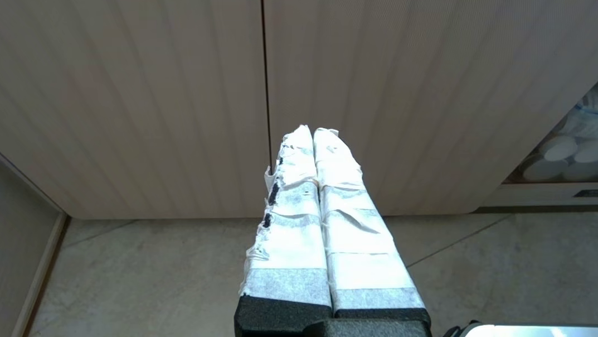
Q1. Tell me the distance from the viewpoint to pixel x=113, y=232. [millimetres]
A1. 787 millimetres.

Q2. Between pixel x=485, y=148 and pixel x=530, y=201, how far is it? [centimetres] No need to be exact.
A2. 31 centimetres.

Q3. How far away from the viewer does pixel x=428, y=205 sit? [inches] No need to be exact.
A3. 30 inches.

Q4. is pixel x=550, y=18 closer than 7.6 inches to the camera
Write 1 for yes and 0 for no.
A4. 0

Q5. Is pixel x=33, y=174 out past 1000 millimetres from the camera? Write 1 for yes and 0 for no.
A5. 0

